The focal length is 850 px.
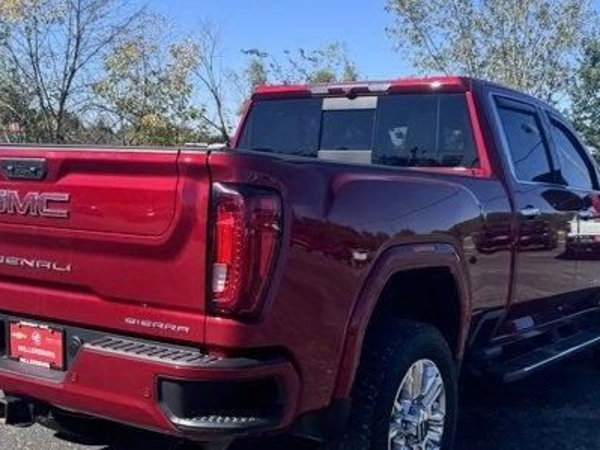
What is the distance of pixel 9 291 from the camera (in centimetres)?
353

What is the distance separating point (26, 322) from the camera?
11.4ft

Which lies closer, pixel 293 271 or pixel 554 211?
pixel 293 271

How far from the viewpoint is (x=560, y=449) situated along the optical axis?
4961 mm

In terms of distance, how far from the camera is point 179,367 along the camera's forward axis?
290 centimetres

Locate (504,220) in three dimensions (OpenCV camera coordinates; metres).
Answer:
(1.10, -0.02, 4.64)

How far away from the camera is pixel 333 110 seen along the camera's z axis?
5.38m

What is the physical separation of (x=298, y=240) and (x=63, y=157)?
3.30 ft

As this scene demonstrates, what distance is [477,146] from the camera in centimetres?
482

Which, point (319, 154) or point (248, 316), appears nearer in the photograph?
point (248, 316)

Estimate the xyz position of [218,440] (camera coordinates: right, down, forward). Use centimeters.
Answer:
(-29, 77, 302)

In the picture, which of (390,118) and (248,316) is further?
(390,118)

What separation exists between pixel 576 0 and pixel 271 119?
2213 centimetres

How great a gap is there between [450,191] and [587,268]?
7.66ft

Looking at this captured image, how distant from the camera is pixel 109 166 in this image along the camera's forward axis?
3.19 metres

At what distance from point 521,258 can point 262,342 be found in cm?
234

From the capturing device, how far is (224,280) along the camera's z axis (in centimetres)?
294

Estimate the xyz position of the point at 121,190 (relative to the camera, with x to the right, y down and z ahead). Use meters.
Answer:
(-0.66, -0.13, 3.14)

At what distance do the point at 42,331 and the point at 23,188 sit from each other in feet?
1.92

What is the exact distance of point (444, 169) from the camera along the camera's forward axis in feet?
16.0

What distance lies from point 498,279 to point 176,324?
2.17m
